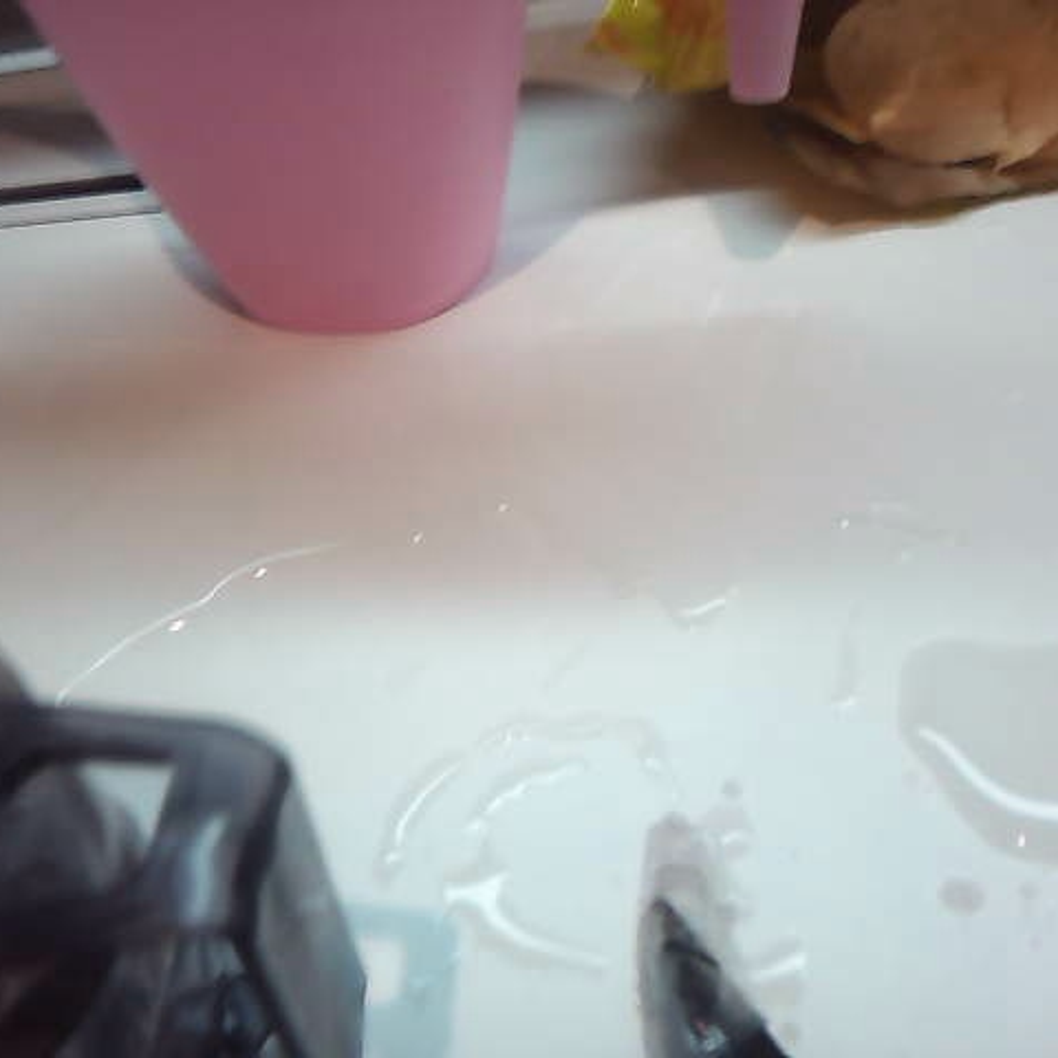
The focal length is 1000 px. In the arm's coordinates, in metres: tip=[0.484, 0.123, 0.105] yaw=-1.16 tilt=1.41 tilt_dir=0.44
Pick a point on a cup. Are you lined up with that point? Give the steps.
Cup: pixel (325, 142)
Spot straight below the gripper: below the picture
Error right in the picture ≈ -0.030 m
Error up in the picture ≈ 0.183 m
Picture right, in the arm's axes = (cos(yaw), sin(yaw)) = (cos(-1.16), sin(-1.16)) = (0.399, -0.917)
Picture up, in the arm's axes = (-sin(yaw), cos(yaw)) = (0.917, 0.399)
Move = error right * picture right + error up * picture up = -0.030 * (0.399, -0.917) + 0.183 * (0.917, 0.399) = (0.156, 0.101) m
Goal = tip + move = (0.484, 0.123) + (0.156, 0.101) = (0.640, 0.224) m
Distance to move = sqrt(0.156^2 + 0.101^2) = 0.186 m
Lined up (within 0.02 m)? 0.186 >= 0.02, so no
